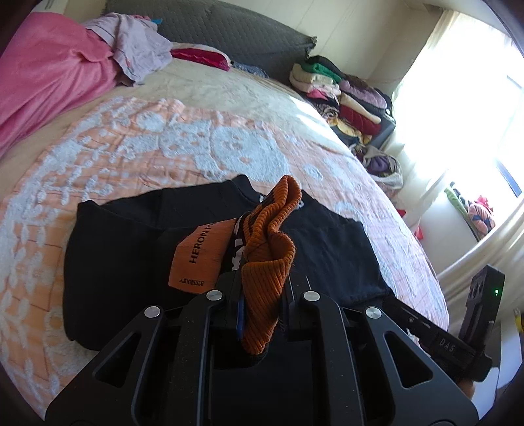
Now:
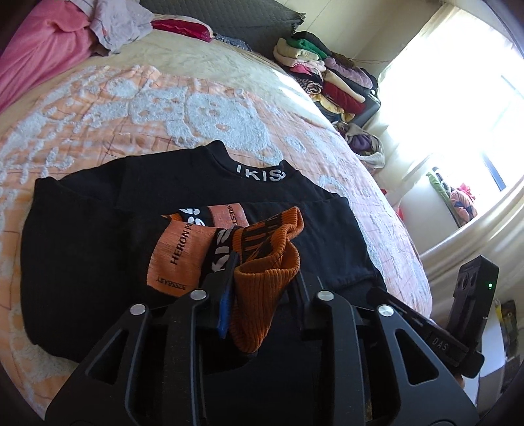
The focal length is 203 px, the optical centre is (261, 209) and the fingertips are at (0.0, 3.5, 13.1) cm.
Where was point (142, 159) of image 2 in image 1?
[176, 191]
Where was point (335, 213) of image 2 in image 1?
[350, 236]
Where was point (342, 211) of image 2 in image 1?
[356, 234]
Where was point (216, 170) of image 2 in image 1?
[242, 201]
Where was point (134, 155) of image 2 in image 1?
[169, 187]
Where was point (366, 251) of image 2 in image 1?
[379, 271]
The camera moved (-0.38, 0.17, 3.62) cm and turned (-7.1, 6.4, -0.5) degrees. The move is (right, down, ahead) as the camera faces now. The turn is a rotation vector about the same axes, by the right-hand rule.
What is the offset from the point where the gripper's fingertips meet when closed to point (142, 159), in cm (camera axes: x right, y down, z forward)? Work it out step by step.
Match in image 1: (176, 191)
Lens distortion: too large to triangulate
Estimated depth: about 19.3 cm
Right of the camera: about -13.3 cm
Down from the camera: about -5.5 cm
Offset = (right, down, depth) - fingertips = (-13.3, -5.5, 19.3) - (0.0, 3.5, 13.1) = (-13.3, -9.0, 6.2) cm
Between the fingers? no
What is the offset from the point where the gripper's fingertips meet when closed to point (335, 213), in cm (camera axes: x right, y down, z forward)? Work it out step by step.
Match in image 1: (350, 236)
Lens distortion: too large to triangulate
Estimated depth: about 33.7 cm
Right of the camera: about 13.0 cm
Down from the camera: about 0.7 cm
Offset = (right, down, depth) - fingertips = (13.0, 0.7, 33.7) - (0.0, 3.5, 13.1) = (13.0, -2.8, 20.6) cm
Between the fingers? no
